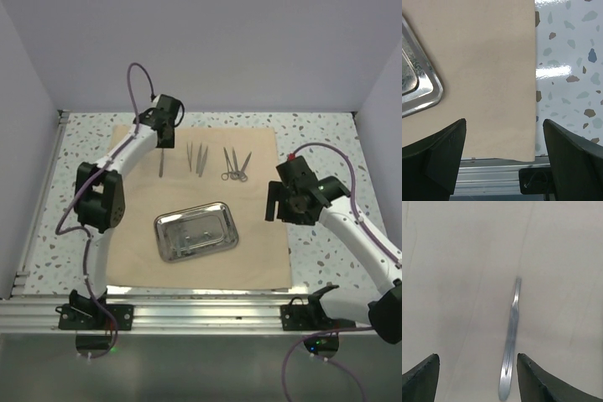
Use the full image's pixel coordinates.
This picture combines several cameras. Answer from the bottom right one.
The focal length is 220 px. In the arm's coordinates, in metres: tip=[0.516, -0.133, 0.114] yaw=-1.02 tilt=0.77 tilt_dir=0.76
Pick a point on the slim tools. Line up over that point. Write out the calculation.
Slim tools: pixel (509, 339)
Going straight down, the gripper lands at: (497, 337)
Gap right in the picture ≈ 0.013 m
Gap up in the picture ≈ -0.002 m
Picture right, in the arm's axes = (cos(yaw), sin(yaw)) = (cos(-1.02), sin(-1.02)) = (0.523, -0.852)
Picture up, in the arm's axes = (-sin(yaw), cos(yaw)) = (0.852, 0.523)
Move = gap right · picture right + gap up · picture up = 0.013 · (0.523, -0.852) + (-0.002) · (0.852, 0.523) = (0.005, -0.012) m
Target = tip + move = (0.516, -0.133) + (0.005, -0.012) = (0.521, -0.145) m
Distance to move = √(0.005² + (-0.012)²) = 0.013 m
Lined up to begin with (within 0.02 m)? 0.013 < 0.02, so yes
